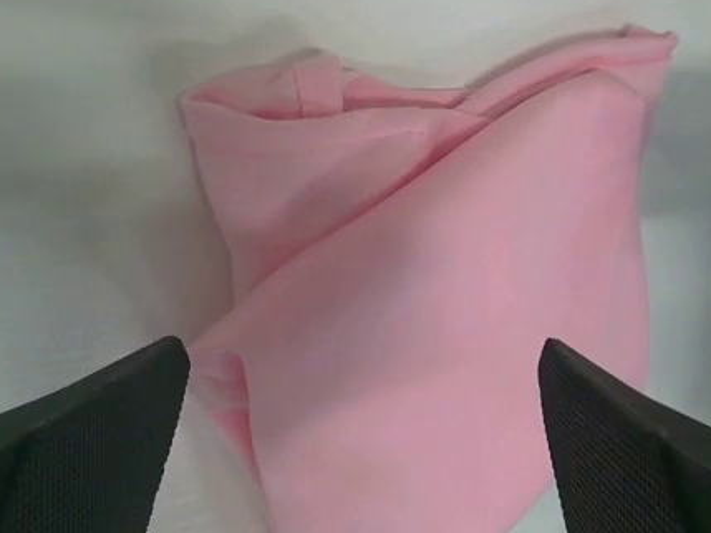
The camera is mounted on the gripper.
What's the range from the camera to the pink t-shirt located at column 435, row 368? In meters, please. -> roughly 0.236m
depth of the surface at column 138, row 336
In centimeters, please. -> roughly 19.8cm
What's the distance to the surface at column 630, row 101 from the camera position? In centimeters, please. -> roughly 27.4cm
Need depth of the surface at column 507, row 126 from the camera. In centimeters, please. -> roughly 23.7cm
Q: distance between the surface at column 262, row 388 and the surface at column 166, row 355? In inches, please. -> roughly 2.6in
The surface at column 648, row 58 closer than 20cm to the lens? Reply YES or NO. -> NO
